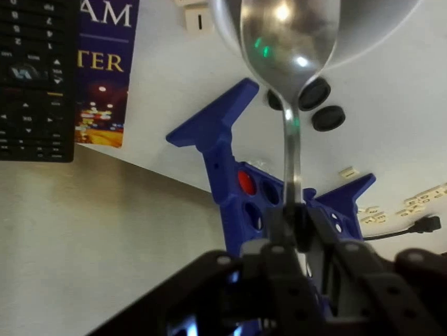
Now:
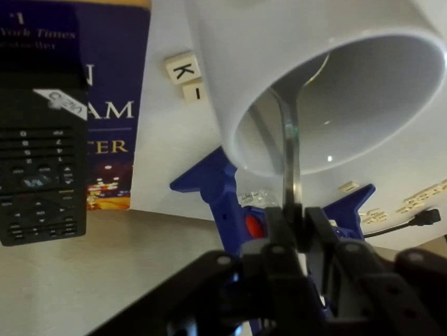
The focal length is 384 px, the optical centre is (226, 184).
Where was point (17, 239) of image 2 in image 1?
[3, 151]
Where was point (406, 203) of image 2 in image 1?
[407, 204]
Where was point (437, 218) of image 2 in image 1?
[438, 225]
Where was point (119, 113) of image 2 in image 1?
[117, 18]
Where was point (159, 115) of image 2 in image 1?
[160, 45]
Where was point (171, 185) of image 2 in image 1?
[168, 137]
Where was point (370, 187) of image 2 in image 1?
[371, 177]
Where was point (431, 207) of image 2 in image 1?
[431, 214]
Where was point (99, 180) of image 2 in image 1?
[92, 105]
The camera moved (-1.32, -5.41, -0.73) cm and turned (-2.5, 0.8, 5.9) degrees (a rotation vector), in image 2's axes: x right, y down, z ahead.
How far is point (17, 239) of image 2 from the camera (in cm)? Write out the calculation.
In image 1: (3, 151)
Lens distortion: small
Corrected for the turn = (3, 151) rotated by (2.5, -0.8, -5.9) degrees = (-8, 157)
Parallax in y = 157 - 239 = -82 px
Pixels from centre = 157 - 184 = -27 px
Depth = (focal length * move down - pixels from centre * move ahead) / parallax = (384 * (-5.41) - (-27) * (-0.73)) / (-82) = (-2077.44 - 19.71) / (-82) = -2097.15 / (-82) = 25.6 cm
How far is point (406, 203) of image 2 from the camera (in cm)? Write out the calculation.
In image 1: (407, 204)
Lens distortion: small
Corrected for the turn = (407, 204) rotated by (2.5, -0.8, -5.9) degrees = (401, 169)
Parallax in y = 169 - 203 = -34 px
Pixels from centre = 169 - 184 = -15 px
Depth = (focal length * move down - pixels from centre * move ahead) / parallax = (384 * (-5.41) - (-15) * (-0.73)) / (-34) = (-2077.44 - 10.95) / (-34) = -2088.39 / (-34) = 61.4 cm
